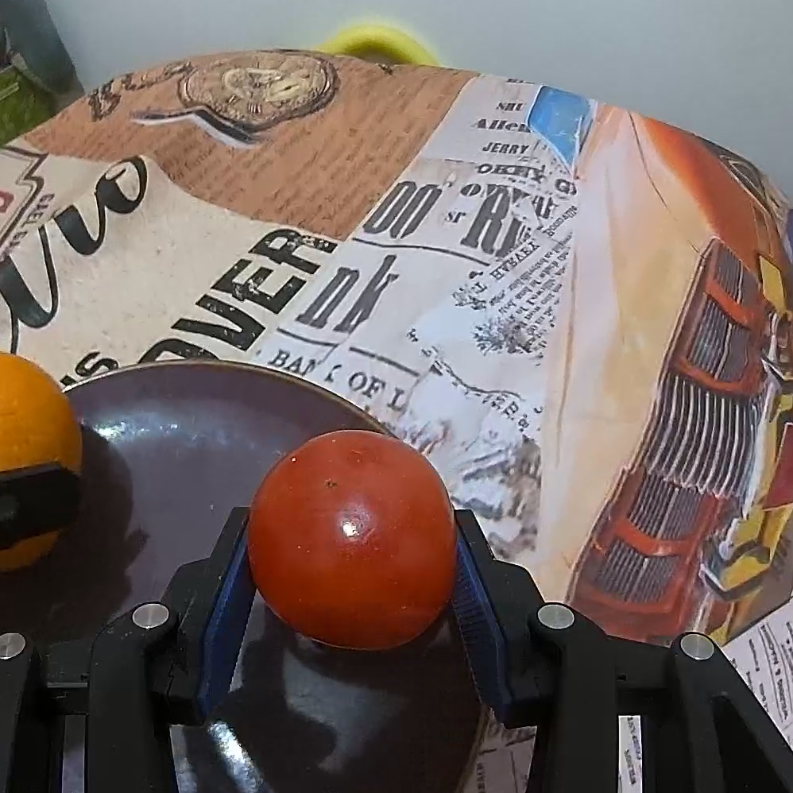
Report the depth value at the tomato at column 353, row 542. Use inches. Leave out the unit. 3.5
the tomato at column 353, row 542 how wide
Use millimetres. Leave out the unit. 44
